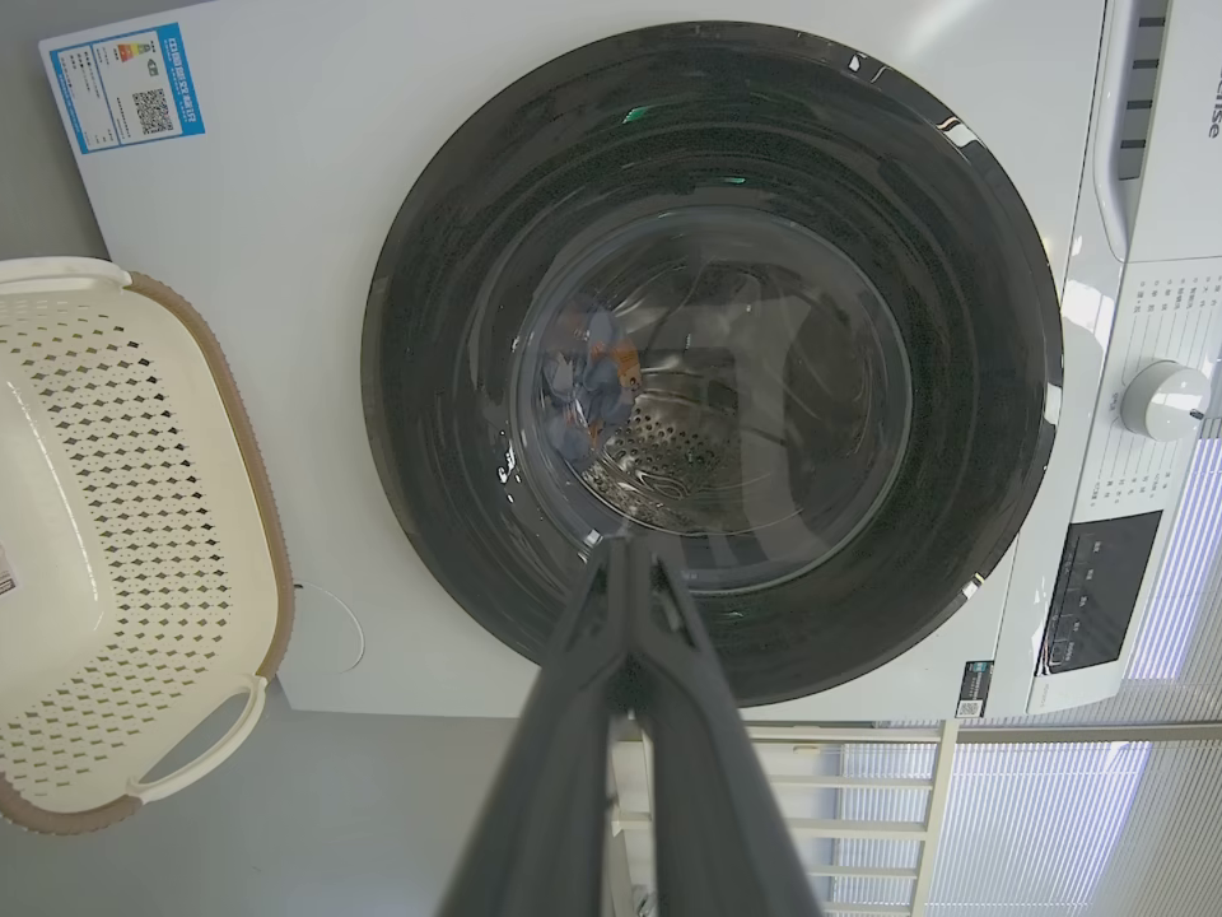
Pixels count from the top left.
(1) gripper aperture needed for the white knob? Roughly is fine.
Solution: 5 cm
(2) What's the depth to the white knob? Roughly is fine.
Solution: 39 cm
